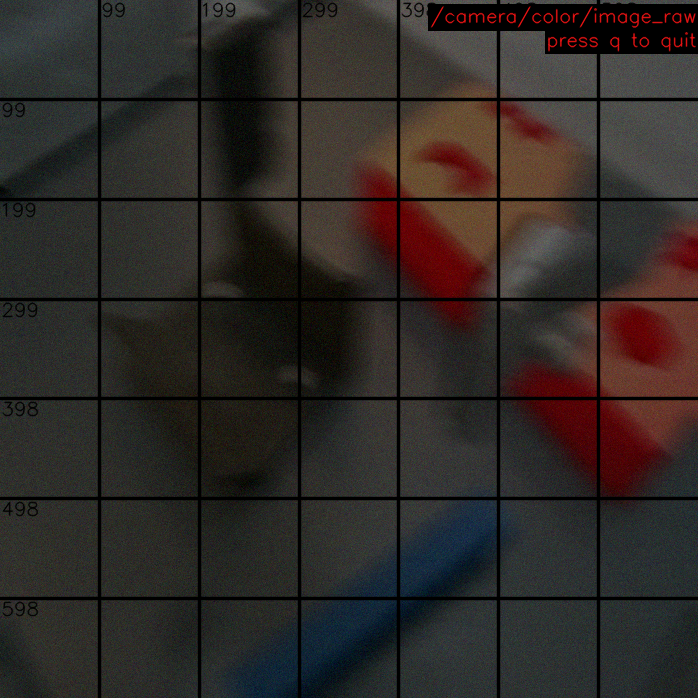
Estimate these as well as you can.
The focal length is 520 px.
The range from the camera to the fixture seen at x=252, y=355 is 343mm.
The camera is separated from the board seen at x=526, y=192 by 362mm.
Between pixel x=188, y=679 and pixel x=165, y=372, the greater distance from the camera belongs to pixel x=165, y=372.
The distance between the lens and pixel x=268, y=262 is 344mm.
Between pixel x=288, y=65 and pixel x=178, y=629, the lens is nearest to pixel x=178, y=629.
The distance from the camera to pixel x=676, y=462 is 330mm.
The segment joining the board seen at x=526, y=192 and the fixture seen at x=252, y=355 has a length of 203mm.
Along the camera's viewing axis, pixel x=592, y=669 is 271mm out.
